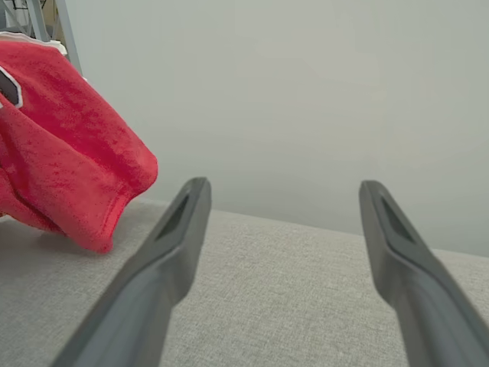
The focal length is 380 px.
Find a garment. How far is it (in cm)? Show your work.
Position in the image: (36, 155)
Edges: (14, 217), (30, 39)
Size in the image = √((30 − 14)² + (217 − 39)²) = 179 px
Physical size ≈ 14.9 cm
Depth = focal length × physical size ÷ size in the image = 380 × 14.9 ÷ 179 = 31.6 cm
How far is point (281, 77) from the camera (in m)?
0.566
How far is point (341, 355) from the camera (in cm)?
24.5
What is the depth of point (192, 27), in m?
0.598
